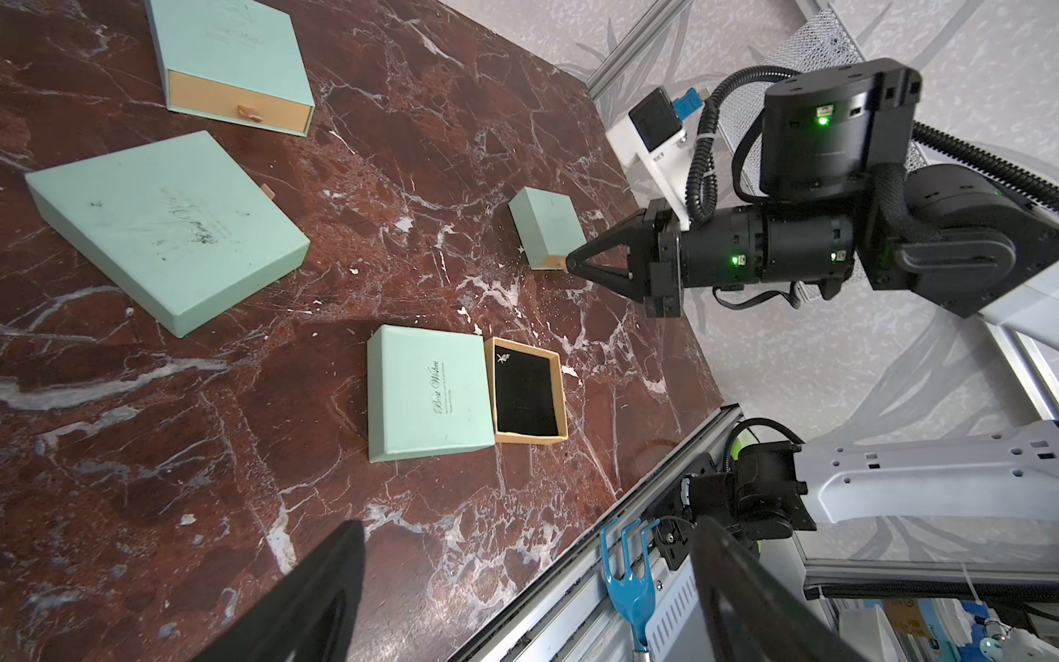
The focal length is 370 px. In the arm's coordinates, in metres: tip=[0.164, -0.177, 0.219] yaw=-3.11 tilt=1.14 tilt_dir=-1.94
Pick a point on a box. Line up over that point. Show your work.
Box: pixel (160, 210)
Going straight down, the gripper lands at: (313, 550)
Gap right in the image ≈ -0.134 m
Gap up in the image ≈ 0.161 m
Image right, in the arm's axes = (cos(yaw), sin(yaw)) = (cos(-3.11), sin(-3.11)) = (-1.000, -0.032)
Image up, in the arm's axes = (-sin(yaw), cos(yaw)) = (0.032, -1.000)
Move = gap right × image right + gap up × image up = -0.134 × (-1.000, -0.032) + 0.161 × (0.032, -1.000) = (0.139, -0.157) m
Target = tip + move = (0.164, -0.177) + (0.139, -0.157) = (0.303, -0.334) m
Distance to move = √(0.139² + (-0.157)²) = 0.210 m
Already lined up (within 0.02 m)? 0.210 ≥ 0.02, so no
